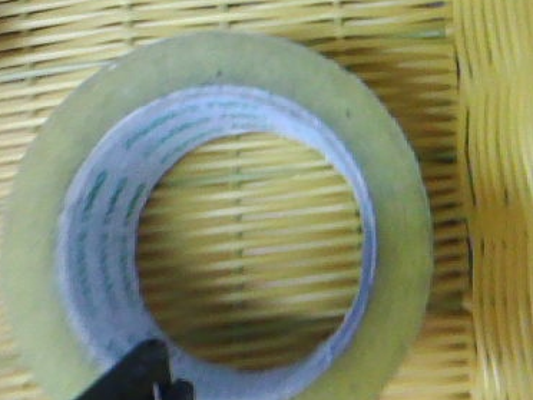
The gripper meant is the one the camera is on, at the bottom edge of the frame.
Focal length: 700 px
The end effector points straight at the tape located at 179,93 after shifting 4.9 cm to the left and 3.0 cm up.
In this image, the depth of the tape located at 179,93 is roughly 18.7 cm.
